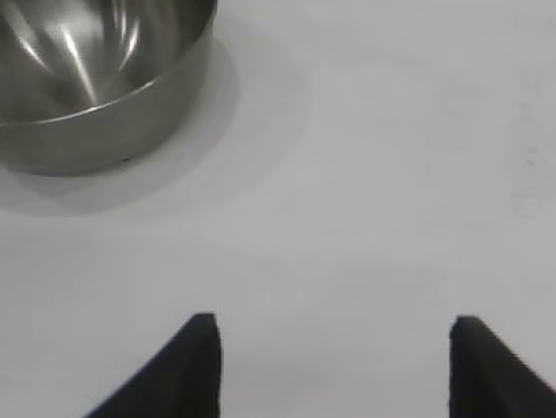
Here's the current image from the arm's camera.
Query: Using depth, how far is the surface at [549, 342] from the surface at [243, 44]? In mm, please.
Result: 246
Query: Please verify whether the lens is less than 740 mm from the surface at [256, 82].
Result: Yes
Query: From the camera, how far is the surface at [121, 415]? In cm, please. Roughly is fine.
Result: 9
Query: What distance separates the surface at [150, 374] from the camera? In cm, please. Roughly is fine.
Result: 10
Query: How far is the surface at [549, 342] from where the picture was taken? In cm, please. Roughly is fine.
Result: 27
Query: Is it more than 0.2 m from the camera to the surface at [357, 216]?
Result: Yes
